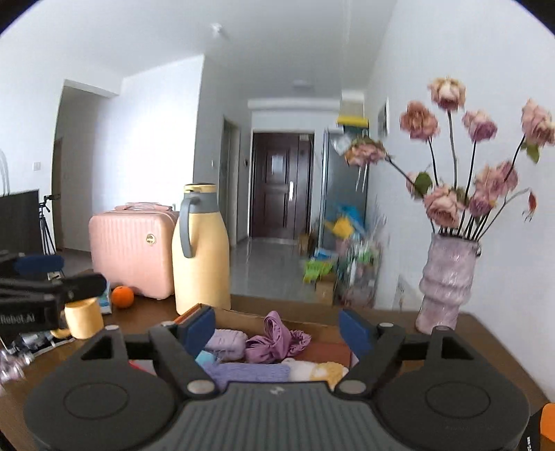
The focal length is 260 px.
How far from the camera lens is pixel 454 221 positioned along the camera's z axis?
1.134 feet

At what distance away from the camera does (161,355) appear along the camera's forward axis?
67mm

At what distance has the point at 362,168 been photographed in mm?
2843

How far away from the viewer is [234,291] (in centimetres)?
272.2

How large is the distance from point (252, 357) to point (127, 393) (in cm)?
39.9

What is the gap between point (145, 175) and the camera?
9.179 ft

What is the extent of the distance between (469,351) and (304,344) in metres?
0.374

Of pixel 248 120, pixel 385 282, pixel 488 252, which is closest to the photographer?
pixel 488 252

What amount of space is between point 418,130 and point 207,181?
10.112ft

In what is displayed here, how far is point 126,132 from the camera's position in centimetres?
272.0

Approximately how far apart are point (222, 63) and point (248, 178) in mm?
2392

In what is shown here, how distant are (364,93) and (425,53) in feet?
8.330

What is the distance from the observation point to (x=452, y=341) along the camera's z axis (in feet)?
0.237

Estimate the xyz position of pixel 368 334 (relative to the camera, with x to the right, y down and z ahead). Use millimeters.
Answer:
(38, 35, 100)

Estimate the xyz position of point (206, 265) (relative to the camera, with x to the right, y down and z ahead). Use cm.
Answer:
(-15.6, 3.2, 54.9)

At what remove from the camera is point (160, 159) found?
2.721m

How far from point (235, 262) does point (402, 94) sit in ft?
9.840

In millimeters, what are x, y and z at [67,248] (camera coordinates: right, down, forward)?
(-3684, -46, 3403)

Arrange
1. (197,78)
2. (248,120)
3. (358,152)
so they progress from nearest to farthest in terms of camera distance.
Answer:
(358,152) → (197,78) → (248,120)

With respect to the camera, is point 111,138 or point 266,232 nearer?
point 111,138

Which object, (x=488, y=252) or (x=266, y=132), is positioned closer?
(x=488, y=252)

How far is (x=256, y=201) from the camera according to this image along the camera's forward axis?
4.914 metres

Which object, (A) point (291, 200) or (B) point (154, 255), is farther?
(A) point (291, 200)
